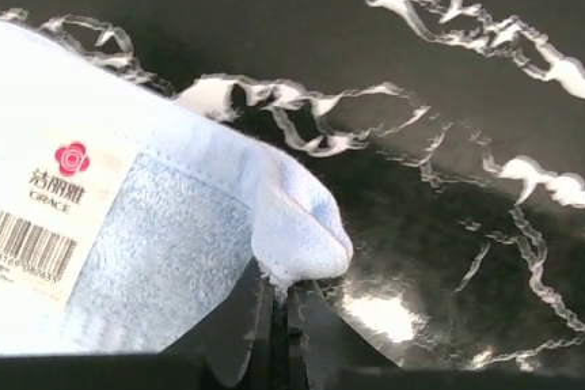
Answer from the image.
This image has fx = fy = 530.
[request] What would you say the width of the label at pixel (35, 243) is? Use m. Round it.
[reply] 0.03 m
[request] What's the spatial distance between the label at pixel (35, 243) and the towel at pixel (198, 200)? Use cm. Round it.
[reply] 5 cm
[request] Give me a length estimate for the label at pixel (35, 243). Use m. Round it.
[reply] 0.05 m
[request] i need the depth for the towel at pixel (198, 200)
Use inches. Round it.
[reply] 6 in
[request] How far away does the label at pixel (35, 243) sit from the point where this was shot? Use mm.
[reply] 147 mm
